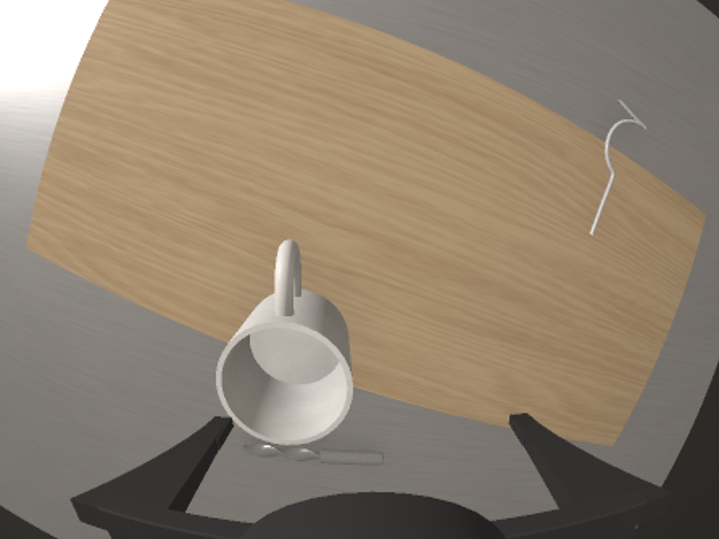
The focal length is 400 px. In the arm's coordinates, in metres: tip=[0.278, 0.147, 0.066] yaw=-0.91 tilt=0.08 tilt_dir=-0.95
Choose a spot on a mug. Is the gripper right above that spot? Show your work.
Mug: at (286, 363)
Spot straight below the gripper: (354, 314)
Gap right in the picture ~ -0.049 m
Gap up in the picture ~ -0.033 m
Picture right, in the arm's axes = (cos(yaw), sin(yaw)) = (cos(-0.91), sin(-0.91)) = (0.614, -0.790)
Picture up, in the arm's axes = (-sin(yaw), cos(yaw)) = (0.790, 0.614)
Move = gap right * picture right + gap up * picture up = -0.049 * (0.614, -0.790) + (-0.033) * (0.790, 0.614) = (-0.056, 0.018) m
Target = tip + move = (0.278, 0.147) + (-0.056, 0.018) = (0.222, 0.165) m
Length of the move = sqrt((-0.056)**2 + 0.018**2) = 0.059 m
Lined up (within 0.02 m)? 0.059 >= 0.02, so no
